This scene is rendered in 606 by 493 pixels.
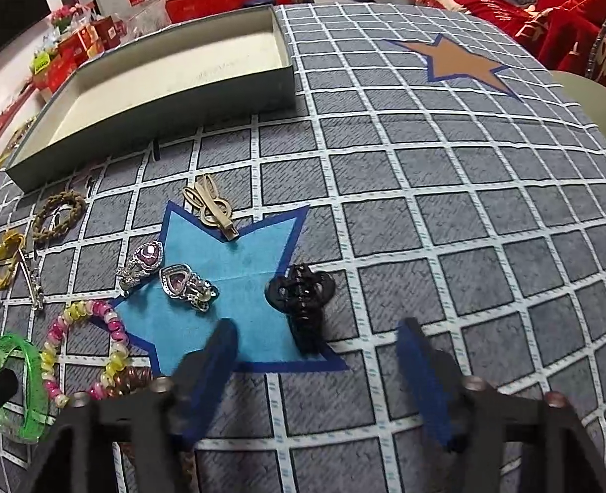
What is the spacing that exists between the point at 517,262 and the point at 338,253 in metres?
0.103

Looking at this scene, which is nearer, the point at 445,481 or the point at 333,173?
the point at 445,481

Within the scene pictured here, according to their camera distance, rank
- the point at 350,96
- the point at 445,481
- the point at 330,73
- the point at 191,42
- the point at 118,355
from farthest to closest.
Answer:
the point at 191,42, the point at 330,73, the point at 350,96, the point at 118,355, the point at 445,481

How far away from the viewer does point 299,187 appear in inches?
6.82

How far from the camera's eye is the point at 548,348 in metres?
0.113

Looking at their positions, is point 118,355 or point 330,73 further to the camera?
point 330,73

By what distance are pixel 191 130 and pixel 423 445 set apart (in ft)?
0.812

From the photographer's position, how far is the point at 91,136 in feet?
0.616

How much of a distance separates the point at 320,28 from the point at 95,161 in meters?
0.298

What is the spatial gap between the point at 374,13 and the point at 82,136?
0.412 metres

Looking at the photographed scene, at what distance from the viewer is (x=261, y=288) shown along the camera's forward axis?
0.144m

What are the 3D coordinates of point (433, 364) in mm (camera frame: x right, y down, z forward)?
(40, 36, 82)

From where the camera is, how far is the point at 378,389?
116 millimetres

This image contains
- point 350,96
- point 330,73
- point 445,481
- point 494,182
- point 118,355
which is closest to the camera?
point 445,481

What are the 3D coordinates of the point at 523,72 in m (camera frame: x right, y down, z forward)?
(0.271, -0.218, 0.255)

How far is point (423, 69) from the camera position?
0.244 m

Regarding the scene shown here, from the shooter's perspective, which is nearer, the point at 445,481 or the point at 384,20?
the point at 445,481

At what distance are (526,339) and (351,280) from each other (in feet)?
0.321

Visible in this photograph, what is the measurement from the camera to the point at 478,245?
0.146m

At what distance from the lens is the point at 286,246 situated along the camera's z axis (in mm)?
154

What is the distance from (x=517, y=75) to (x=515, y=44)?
14.2 centimetres

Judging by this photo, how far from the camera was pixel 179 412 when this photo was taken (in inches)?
2.63

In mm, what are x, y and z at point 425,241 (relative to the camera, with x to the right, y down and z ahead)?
(64, -3, 150)
